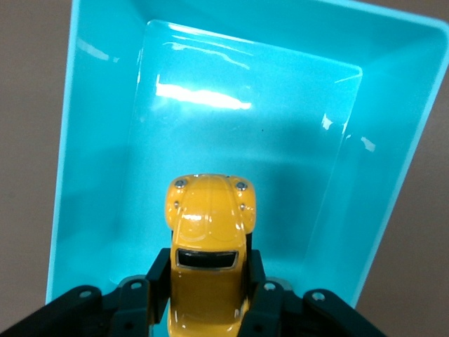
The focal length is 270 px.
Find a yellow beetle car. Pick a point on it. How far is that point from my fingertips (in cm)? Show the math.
Where the fingertips would meet: at (209, 274), depth ≈ 16.4 cm
Yellow beetle car: at (209, 207), depth ≈ 13.9 cm
Ahead = object depth − fingertip depth = 13.9 − 16.4 = -2.5 cm
Right of the fingertips ≈ 0.1 cm
Down from the fingertips ≈ -4.4 cm
Straight-line distance = √(ahead² + right² + down²) = √((-2.5)² + 0.1² + (-4.4)²) = 5.1 cm
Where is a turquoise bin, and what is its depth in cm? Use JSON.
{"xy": [302, 97], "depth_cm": 27.3}
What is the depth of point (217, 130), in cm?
28.5
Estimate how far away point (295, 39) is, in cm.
23.2
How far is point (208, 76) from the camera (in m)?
0.273
